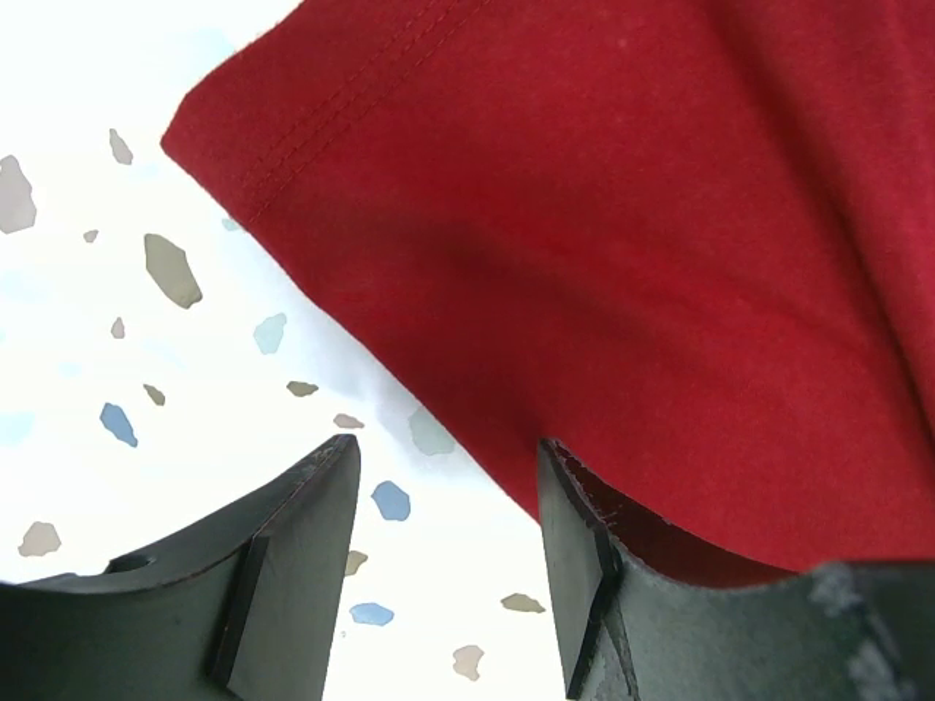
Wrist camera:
Question: How far does the red cloth at x=624, y=230 sit to either side of the jaws, in cm?
Answer: Should be 4.3 centimeters to the right.

Question: Tell me the along-axis distance from the gripper's tips to the red cloth at x=624, y=230. (Unit: cm)
Answer: Around 2.9 centimeters forward.

